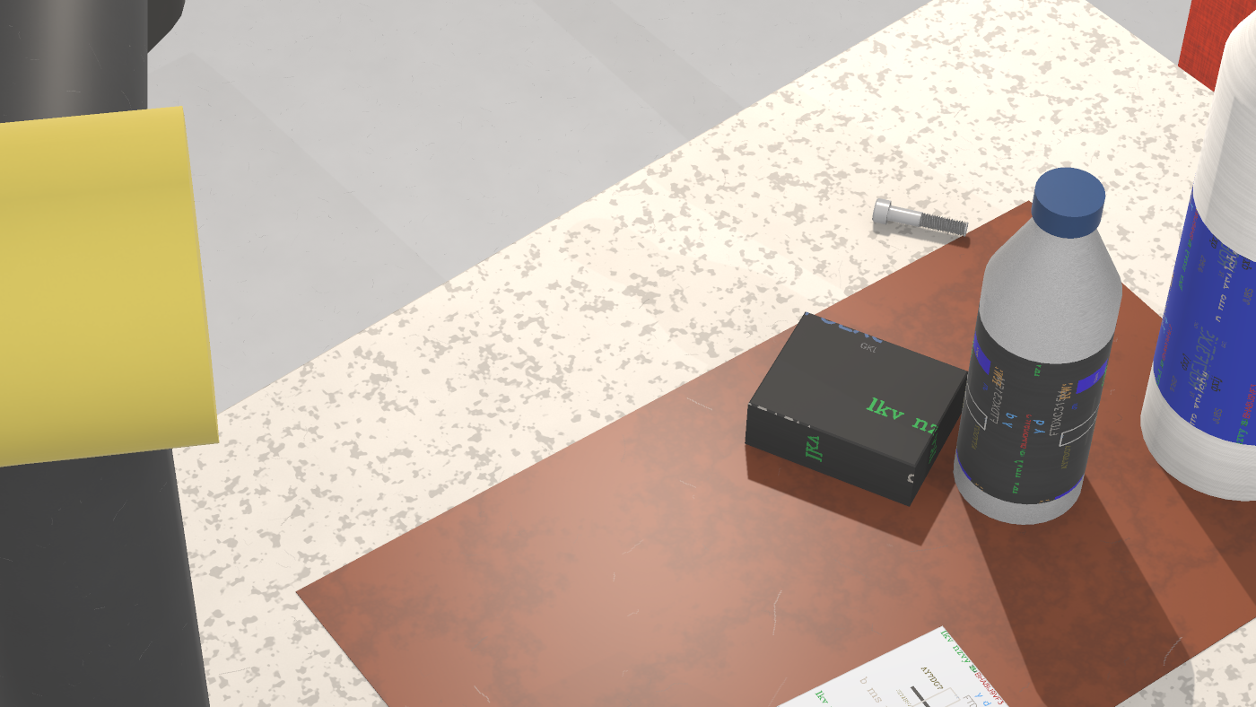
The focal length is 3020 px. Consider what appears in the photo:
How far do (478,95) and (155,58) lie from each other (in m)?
0.275

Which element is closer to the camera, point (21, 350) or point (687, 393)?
point (21, 350)

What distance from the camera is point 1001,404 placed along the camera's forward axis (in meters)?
1.349

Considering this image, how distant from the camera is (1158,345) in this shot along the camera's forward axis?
4.606 ft

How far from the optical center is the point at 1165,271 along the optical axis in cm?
151.5

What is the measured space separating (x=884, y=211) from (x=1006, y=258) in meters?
0.215

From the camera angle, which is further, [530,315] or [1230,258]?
[530,315]

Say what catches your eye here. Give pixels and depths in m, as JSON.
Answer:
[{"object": "bottle", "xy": [1039, 357], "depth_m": 1.318}]

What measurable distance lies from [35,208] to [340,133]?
1751 mm

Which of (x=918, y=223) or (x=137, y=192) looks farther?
(x=918, y=223)

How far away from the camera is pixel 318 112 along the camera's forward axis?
249.8cm

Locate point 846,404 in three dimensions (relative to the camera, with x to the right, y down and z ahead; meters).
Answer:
(0.102, 0.024, 1.410)

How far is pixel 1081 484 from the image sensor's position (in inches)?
55.51

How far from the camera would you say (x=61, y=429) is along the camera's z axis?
75.4cm

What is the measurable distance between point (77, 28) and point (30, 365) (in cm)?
12.3

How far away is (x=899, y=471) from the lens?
4.570 feet

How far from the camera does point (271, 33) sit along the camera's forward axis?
2561 mm

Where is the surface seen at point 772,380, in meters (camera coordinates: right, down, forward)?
(0.068, 0.013, 1.418)
